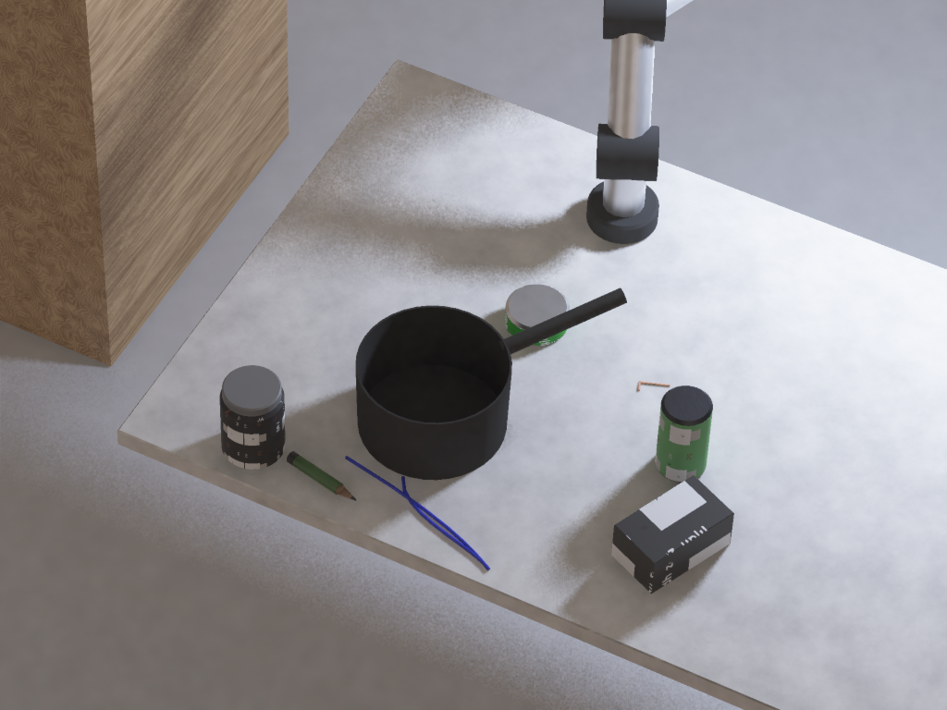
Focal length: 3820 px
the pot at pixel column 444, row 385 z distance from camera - 16.4 feet
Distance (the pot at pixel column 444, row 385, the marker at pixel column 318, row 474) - 0.7 feet
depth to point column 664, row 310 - 16.7 feet
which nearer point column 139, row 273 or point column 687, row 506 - point column 687, row 506
